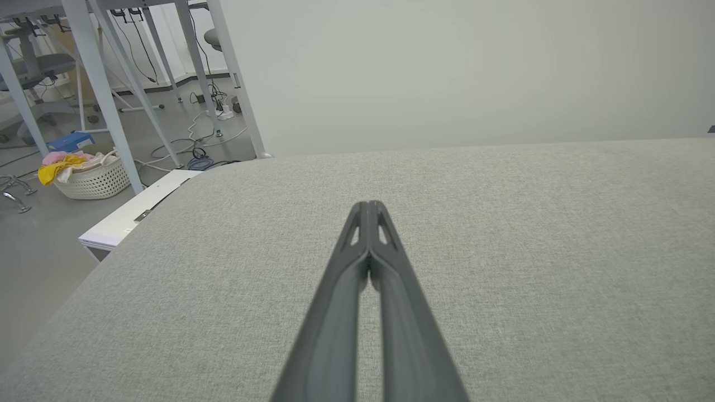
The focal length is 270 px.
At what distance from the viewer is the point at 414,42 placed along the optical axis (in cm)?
55.6

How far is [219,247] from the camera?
0.30 metres

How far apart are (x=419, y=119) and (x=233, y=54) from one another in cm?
45.5

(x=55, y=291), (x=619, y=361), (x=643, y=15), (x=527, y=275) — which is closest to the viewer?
(x=619, y=361)

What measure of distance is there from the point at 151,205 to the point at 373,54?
2.340ft

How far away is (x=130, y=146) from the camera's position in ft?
5.23

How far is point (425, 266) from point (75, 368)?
311 mm

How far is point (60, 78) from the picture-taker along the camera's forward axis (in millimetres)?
2069

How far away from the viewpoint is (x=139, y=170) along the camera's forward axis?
4.303 feet

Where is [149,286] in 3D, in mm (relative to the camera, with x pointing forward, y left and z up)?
(270, 211, -97)

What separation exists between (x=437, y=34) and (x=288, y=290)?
1.815 ft

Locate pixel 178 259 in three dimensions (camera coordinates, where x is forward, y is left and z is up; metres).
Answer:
(0.297, 0.197, -0.075)

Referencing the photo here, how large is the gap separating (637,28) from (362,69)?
54.8 centimetres

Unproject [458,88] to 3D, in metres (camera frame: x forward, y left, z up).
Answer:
(0.599, -0.226, 0.231)

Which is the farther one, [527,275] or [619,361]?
[527,275]

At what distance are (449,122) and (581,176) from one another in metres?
0.35

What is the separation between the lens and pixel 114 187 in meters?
1.12

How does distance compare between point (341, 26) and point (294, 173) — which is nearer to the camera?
point (294, 173)

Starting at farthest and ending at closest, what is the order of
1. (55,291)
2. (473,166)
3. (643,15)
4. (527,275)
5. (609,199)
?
(55,291) → (643,15) → (473,166) → (609,199) → (527,275)

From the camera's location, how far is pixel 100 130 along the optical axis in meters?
1.86

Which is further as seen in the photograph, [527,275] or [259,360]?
[527,275]

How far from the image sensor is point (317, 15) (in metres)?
0.55

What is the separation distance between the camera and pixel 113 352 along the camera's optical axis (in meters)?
0.22
